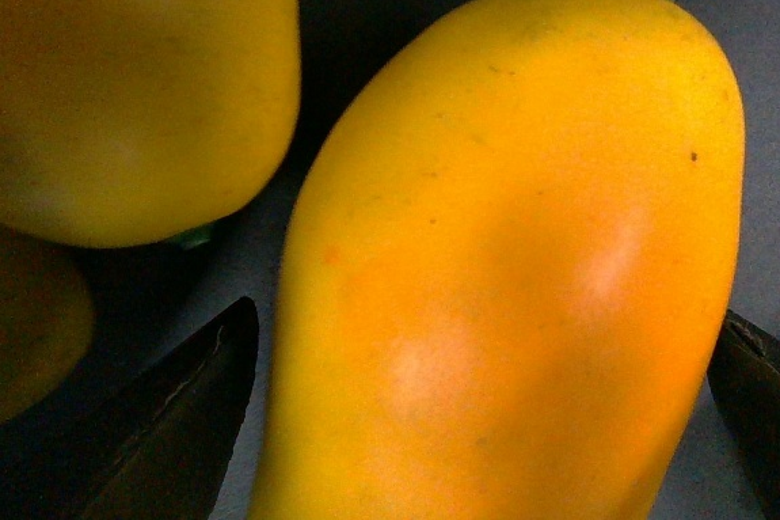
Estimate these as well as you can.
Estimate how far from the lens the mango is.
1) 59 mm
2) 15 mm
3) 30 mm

1

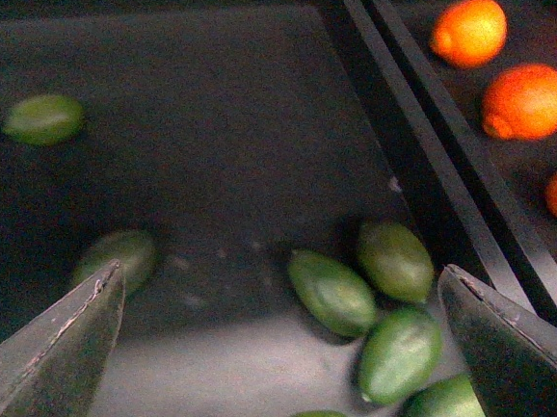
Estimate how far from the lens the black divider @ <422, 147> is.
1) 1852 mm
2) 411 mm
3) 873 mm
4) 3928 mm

2

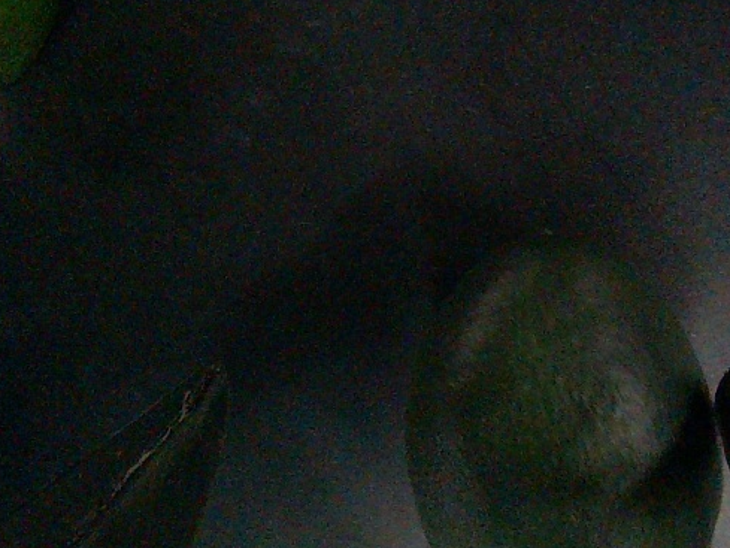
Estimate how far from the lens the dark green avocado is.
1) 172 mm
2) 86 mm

2

